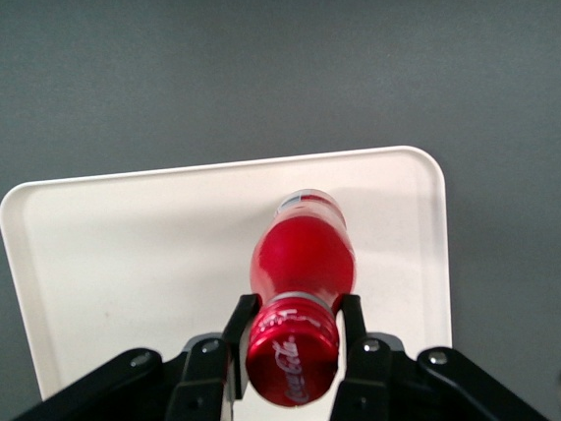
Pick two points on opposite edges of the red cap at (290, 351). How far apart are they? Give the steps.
Real size ≈ 2.7 cm
Endpoints: (248, 351), (338, 351)
Apparent size = 338 - 248 = 90 px
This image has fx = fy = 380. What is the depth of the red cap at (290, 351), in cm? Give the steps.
Depth = focal length · real size / apparent size = 380 · 2.7 / 90 = 11.4 cm
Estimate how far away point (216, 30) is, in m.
0.301
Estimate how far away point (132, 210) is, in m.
0.325
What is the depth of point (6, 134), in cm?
31.8
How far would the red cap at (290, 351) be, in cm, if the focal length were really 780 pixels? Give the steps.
Depth = focal length · real size / apparent size = 780 · 2.7 / 90 = 23.4 cm
